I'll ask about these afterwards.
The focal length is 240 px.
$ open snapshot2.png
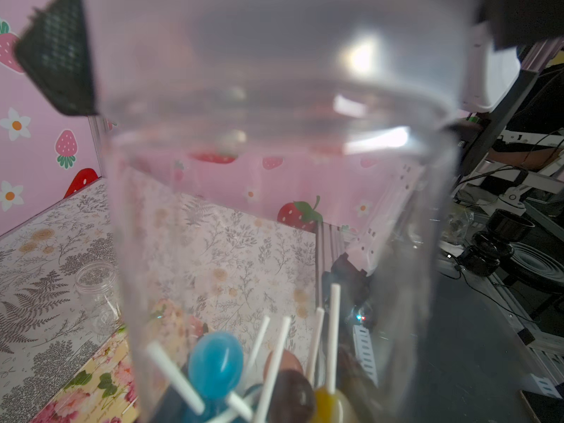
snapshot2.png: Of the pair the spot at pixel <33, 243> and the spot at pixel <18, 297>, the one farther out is the spot at pixel <33, 243>.
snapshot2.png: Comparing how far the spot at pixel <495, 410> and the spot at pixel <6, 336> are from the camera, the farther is the spot at pixel <495, 410>.
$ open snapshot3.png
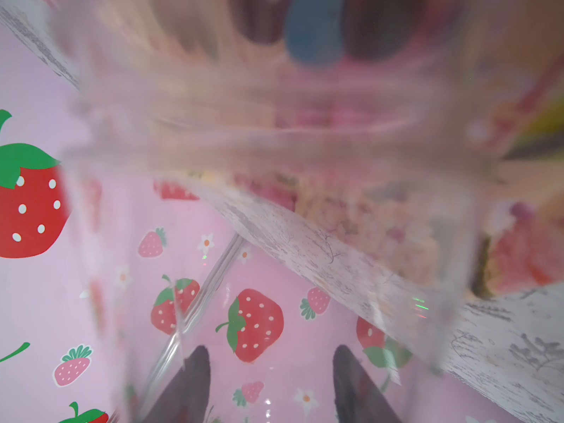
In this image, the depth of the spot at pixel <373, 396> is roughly 67 millimetres.
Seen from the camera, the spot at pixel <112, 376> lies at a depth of 440 millimetres.
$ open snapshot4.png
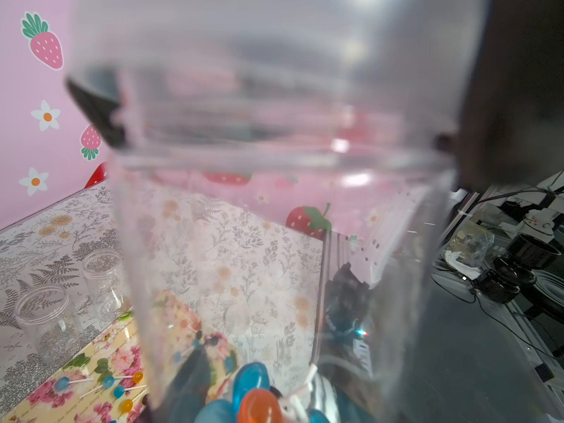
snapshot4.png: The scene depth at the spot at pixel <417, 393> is 434 millimetres.
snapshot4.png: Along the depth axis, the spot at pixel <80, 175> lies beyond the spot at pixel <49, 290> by 235 millimetres.
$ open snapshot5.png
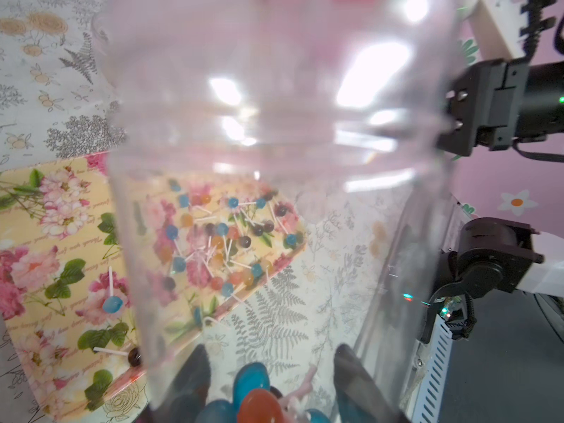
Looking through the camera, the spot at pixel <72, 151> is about 257 millimetres away.
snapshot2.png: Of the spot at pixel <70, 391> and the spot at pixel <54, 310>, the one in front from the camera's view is the spot at pixel <70, 391>.
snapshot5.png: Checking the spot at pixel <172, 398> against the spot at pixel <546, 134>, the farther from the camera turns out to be the spot at pixel <546, 134>.
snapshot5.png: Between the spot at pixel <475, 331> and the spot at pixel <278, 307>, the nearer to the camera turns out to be the spot at pixel <278, 307>.
